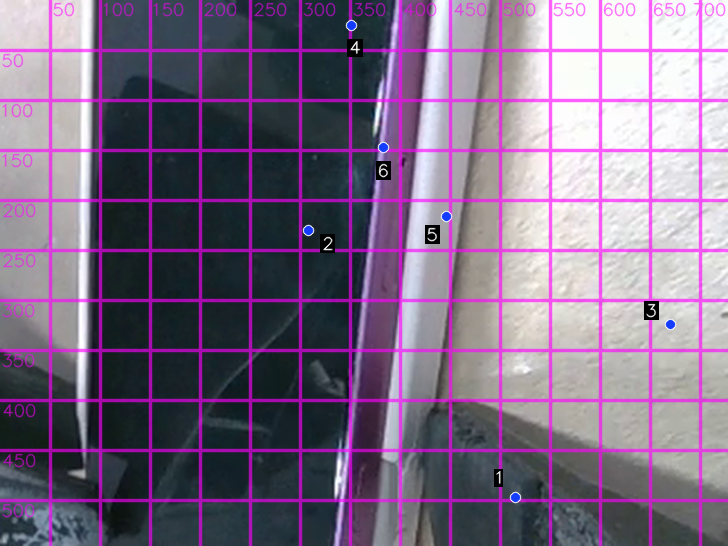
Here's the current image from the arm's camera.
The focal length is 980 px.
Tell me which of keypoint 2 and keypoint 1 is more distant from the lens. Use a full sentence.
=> From the camera's viewpoint, the farther of keypoint 2 and keypoint 1 is keypoint 2.
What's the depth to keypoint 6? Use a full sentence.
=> The z-distance from the camera to keypoint 6 is 13.0 centimeters.
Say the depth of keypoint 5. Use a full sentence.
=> As far as I can tell, keypoint 5 is 13.8 centimeters from the camera.
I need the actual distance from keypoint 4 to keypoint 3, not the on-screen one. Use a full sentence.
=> Keypoint 4 and keypoint 3 are 5.5 centimeters apart.
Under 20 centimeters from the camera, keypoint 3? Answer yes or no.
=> yes
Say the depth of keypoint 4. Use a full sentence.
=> The camera sees keypoint 4 at a depth of 13.0 centimeters.
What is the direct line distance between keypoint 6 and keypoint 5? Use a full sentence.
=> distance from keypoint 6 to keypoint 5 is roughly 1.5 centimeters
